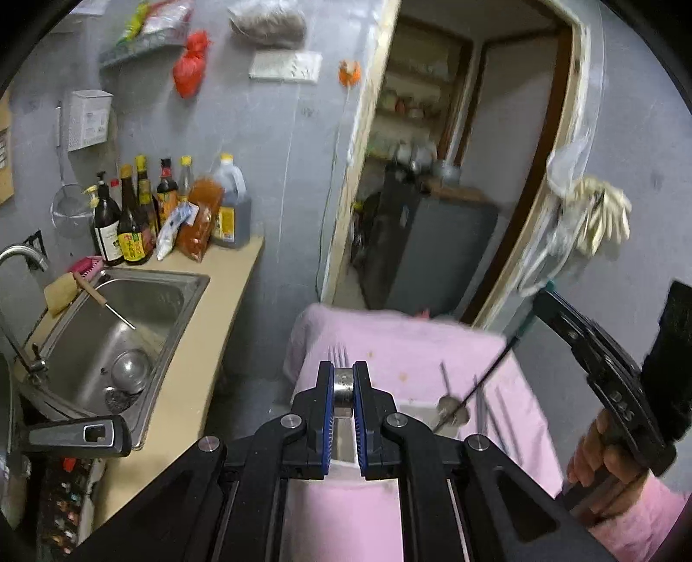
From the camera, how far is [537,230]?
77.5cm

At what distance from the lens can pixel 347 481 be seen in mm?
284

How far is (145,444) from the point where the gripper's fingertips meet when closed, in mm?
347

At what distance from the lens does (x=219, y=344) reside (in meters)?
0.429

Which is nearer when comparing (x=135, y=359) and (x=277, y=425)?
(x=277, y=425)

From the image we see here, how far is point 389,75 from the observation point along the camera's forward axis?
1.390 meters

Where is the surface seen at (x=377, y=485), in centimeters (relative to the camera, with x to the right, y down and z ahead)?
(5.0, 25.4, 30.4)

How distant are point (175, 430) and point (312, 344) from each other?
0.971 feet

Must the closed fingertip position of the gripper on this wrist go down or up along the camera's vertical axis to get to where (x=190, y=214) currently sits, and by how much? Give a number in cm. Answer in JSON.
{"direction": "up", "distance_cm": 25.1}

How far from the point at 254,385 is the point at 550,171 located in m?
1.492

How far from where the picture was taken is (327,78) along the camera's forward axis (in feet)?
1.585

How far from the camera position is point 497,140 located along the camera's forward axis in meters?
1.137

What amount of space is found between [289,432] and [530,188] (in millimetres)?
1119

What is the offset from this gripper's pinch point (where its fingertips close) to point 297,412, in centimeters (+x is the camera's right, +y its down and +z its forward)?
(-1.5, 0.4, -4.4)

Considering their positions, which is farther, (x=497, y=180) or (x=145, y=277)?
(x=497, y=180)

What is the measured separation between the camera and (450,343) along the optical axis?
539mm

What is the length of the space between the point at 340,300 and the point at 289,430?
1717 millimetres

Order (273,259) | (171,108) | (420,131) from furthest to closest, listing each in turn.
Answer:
1. (420,131)
2. (273,259)
3. (171,108)

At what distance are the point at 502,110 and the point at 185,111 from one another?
158.2cm

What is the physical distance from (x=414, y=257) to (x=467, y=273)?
36.3 centimetres

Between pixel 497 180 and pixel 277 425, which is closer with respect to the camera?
pixel 277 425

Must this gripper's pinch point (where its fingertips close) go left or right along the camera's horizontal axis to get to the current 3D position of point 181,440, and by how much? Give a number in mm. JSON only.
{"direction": "left", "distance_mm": 223}

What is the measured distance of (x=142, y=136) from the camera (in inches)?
19.39

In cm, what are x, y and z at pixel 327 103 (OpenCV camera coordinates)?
(-3.6, -49.4, 53.1)

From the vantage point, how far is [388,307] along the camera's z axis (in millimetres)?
1439

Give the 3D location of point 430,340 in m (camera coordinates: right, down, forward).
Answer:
(0.186, 0.081, 0.534)

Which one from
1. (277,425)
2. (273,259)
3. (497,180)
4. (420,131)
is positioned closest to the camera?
(277,425)
